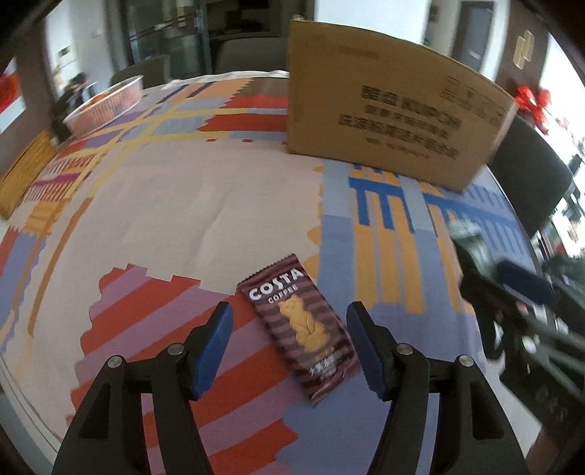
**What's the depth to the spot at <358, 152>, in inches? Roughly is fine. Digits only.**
8

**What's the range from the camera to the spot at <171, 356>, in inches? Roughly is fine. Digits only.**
3

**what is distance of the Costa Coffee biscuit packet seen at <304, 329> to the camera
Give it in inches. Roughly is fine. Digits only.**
5

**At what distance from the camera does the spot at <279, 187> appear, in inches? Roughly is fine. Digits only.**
8

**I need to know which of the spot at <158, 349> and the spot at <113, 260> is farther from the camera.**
spot at <113, 260>

